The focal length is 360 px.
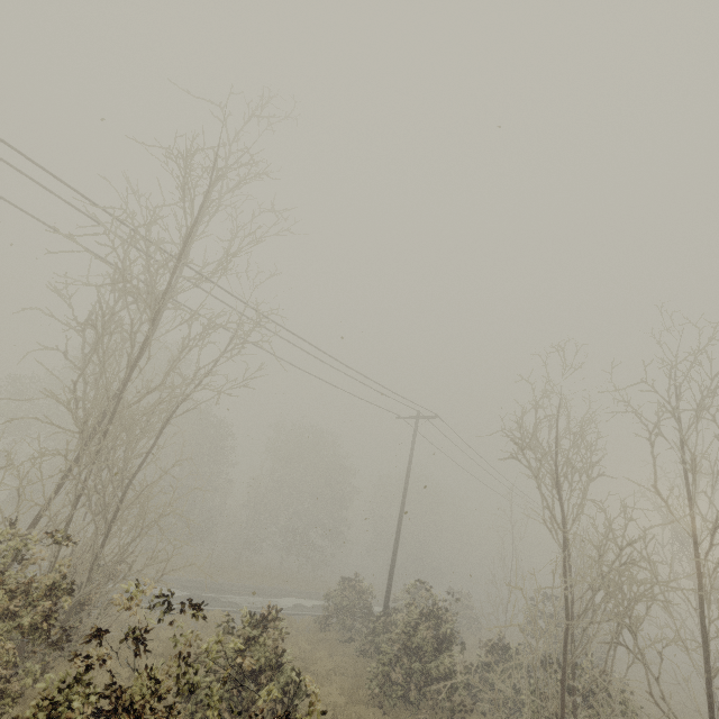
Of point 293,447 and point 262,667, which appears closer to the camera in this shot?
point 262,667

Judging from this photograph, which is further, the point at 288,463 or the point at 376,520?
the point at 376,520

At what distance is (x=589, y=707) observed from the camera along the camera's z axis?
9.71 metres

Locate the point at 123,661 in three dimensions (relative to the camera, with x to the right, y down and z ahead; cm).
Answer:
(-696, 888, 1059)

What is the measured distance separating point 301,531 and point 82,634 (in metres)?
30.5

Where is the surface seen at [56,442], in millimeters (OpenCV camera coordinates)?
(-20792, 5670, 24688)

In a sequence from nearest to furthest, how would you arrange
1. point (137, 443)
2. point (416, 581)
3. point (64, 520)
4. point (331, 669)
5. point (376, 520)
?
point (64, 520) < point (137, 443) < point (416, 581) < point (331, 669) < point (376, 520)

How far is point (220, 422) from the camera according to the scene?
109ft

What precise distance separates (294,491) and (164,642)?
1215 inches

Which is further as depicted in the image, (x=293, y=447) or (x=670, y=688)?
(x=293, y=447)

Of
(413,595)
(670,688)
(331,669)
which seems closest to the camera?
(331,669)

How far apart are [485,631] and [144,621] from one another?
1168 inches

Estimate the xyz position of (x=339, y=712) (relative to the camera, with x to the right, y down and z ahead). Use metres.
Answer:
(-0.59, 10.67, 10.86)

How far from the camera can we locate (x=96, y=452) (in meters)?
8.92

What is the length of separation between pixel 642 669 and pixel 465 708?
3296 centimetres

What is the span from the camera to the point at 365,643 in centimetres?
1611
